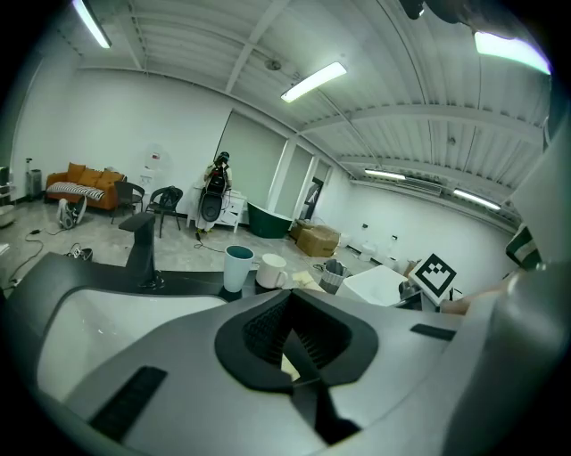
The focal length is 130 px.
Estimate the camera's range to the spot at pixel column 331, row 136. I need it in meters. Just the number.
2.97

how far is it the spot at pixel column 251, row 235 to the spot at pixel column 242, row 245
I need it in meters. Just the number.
0.61

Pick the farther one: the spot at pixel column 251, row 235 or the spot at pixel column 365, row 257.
spot at pixel column 365, row 257

